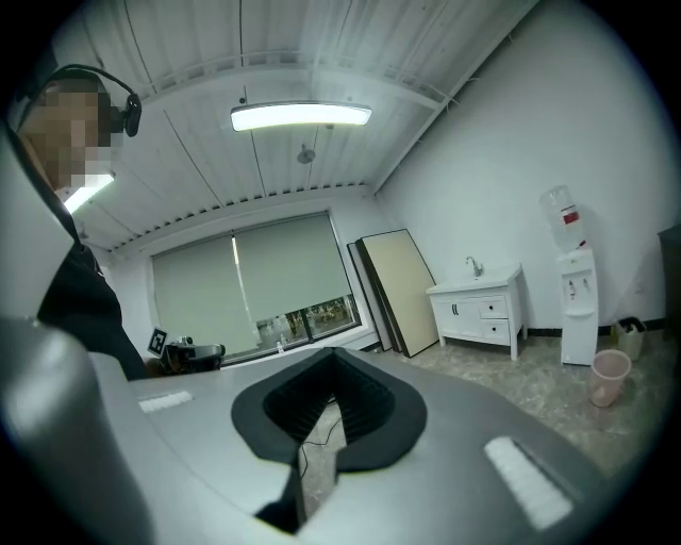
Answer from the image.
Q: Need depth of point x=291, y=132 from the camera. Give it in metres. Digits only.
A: 1.46
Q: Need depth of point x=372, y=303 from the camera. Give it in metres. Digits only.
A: 2.46
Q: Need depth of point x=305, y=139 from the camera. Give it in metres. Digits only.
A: 1.63
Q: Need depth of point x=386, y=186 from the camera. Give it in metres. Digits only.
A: 2.80
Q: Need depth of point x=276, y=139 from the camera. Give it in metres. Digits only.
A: 1.49
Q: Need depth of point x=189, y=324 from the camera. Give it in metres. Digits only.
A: 2.10
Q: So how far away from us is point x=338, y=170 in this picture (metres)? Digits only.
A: 2.41
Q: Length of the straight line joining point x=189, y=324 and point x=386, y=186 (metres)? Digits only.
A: 4.32
